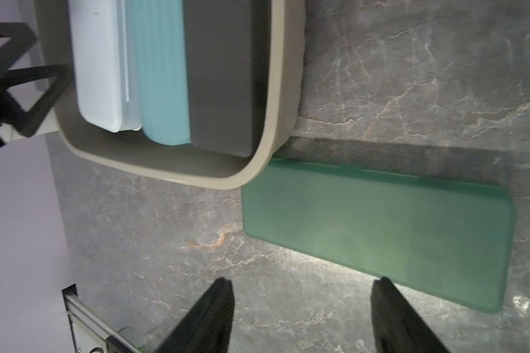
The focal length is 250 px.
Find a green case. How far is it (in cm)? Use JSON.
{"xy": [424, 231], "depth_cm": 15.3}
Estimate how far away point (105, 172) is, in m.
0.397
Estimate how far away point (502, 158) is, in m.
0.150
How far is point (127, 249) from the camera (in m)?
0.405
